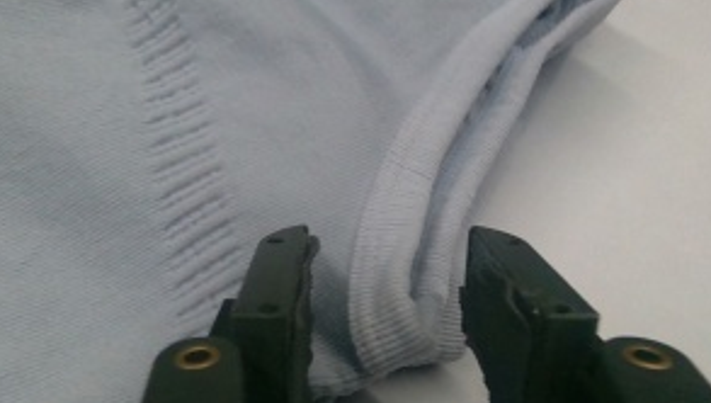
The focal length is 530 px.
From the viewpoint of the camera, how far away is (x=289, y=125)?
16.4 centimetres

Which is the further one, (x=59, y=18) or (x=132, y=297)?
(x=59, y=18)

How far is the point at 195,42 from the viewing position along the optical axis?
18.8 cm

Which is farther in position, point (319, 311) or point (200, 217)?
point (200, 217)

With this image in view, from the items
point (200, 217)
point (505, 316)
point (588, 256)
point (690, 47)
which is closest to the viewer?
point (505, 316)

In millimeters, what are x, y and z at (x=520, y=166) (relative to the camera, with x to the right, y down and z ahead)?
(57, -12, 186)

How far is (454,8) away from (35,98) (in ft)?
0.481

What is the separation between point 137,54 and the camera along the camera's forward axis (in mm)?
185

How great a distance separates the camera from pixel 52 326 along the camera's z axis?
0.107 metres

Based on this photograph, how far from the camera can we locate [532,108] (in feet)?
0.683

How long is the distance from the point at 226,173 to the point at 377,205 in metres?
0.054

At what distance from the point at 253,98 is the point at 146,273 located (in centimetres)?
7.2

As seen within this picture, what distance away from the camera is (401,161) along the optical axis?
0.411ft

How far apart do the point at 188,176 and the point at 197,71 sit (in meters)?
0.050

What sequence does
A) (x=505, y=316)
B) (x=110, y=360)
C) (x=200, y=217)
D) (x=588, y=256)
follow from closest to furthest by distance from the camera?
(x=505, y=316), (x=110, y=360), (x=200, y=217), (x=588, y=256)

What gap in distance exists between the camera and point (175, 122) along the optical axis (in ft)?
0.539

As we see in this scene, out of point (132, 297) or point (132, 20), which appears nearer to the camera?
point (132, 297)

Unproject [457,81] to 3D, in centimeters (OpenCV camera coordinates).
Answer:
(2.9, -3.4, 15.4)

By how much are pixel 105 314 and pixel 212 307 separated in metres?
0.023

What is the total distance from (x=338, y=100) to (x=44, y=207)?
90 millimetres

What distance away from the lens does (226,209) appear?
13.7cm

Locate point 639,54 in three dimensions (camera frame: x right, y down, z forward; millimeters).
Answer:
(128, -66, 245)

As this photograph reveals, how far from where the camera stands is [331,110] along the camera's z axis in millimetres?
168
